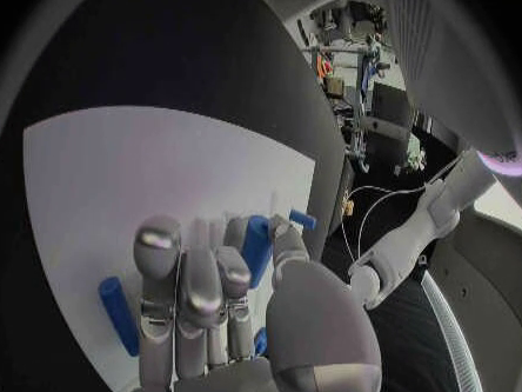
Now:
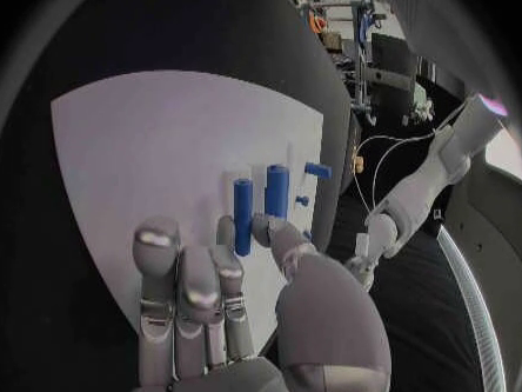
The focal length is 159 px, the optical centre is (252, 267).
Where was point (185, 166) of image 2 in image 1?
[157, 211]
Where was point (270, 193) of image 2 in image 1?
[249, 244]
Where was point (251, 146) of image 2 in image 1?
[232, 193]
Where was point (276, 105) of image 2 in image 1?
[266, 151]
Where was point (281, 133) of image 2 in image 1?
[268, 181]
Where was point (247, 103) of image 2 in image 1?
[233, 147]
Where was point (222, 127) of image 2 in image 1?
[202, 172]
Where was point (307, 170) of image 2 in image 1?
[292, 218]
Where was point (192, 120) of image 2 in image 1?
[169, 163]
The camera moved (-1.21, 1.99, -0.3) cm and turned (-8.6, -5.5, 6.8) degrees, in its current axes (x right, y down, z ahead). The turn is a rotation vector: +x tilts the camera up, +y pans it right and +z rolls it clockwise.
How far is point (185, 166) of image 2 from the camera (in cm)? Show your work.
In image 1: (157, 211)
Lens distortion: too large to triangulate
Estimated depth ≈ 10.0 cm
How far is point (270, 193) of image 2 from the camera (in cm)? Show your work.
In image 1: (249, 244)
Lens distortion: too large to triangulate
Estimated depth ≈ 15.8 cm
